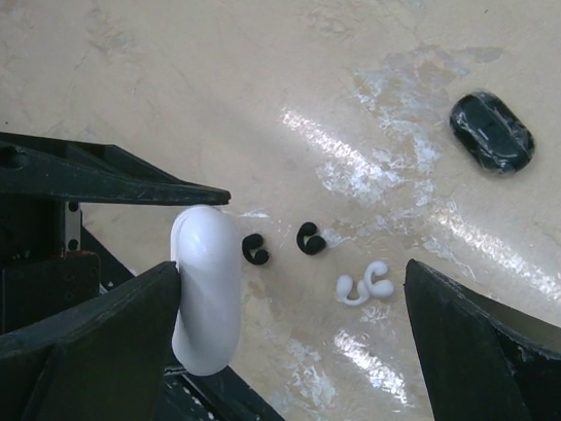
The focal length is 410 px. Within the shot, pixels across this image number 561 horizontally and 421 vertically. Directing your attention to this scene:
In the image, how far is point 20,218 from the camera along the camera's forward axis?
0.184 meters

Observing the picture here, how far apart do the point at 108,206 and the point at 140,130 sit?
0.084m

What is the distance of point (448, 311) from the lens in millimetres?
105

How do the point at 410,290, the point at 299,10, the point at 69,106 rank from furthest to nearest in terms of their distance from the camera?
the point at 69,106, the point at 299,10, the point at 410,290

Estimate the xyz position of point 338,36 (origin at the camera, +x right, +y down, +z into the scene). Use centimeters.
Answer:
(5.1, -15.3, 35.8)

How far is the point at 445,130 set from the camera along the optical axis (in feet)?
1.027

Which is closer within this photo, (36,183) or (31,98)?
(36,183)

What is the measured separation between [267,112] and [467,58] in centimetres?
17.2

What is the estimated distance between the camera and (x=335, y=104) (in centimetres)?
34.9

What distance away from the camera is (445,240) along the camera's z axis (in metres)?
0.300

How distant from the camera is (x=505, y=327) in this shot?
0.269 feet

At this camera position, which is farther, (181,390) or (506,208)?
(181,390)

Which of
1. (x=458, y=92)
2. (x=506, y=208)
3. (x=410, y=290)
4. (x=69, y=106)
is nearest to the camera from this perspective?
(x=410, y=290)

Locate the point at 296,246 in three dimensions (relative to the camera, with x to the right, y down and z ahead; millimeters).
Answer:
(14, 30, 340)

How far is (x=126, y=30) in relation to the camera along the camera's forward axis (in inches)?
17.59

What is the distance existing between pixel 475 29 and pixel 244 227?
24.9 centimetres

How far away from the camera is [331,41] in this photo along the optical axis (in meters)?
0.359

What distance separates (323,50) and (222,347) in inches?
11.40

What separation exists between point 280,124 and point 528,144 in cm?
19.7

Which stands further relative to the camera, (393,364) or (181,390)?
(181,390)

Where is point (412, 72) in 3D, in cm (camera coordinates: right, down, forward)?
(10.8, -11.3, 32.9)

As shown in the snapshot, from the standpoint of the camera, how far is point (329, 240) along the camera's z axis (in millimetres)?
331

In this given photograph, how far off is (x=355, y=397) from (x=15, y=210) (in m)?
0.258
